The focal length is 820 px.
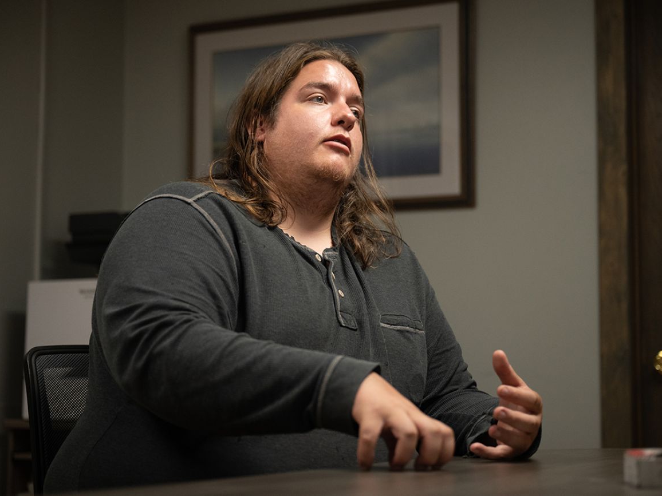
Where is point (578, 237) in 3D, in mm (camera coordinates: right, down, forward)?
(931, -41, 3087)

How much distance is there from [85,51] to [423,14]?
144 centimetres

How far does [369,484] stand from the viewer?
0.83 metres

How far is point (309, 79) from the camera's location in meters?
1.76

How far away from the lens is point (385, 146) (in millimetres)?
3361

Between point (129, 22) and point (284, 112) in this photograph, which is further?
point (129, 22)

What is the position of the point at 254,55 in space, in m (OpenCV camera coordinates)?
(-0.33, -0.84, 3.58)

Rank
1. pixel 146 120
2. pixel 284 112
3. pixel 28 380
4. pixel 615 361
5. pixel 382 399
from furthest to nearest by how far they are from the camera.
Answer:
pixel 146 120
pixel 615 361
pixel 284 112
pixel 28 380
pixel 382 399

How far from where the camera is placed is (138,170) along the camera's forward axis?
12.2ft

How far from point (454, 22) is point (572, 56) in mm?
481

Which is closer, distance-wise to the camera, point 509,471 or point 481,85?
point 509,471

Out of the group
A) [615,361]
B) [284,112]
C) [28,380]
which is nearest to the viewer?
[28,380]

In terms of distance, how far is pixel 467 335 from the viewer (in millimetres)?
3190

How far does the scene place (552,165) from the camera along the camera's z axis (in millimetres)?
3152

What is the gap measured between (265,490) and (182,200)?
2.19 feet

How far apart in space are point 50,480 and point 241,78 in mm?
2558

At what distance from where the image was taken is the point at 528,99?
3207mm

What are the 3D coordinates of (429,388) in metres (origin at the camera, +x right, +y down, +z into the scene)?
(0.20, 0.29, 1.66)

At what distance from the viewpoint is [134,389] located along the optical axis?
112 cm

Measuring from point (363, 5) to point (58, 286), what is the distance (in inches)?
65.7

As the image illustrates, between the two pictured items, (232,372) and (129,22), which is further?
(129,22)

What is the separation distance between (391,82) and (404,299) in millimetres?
1892

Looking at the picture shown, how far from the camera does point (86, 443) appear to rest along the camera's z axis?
4.07 ft
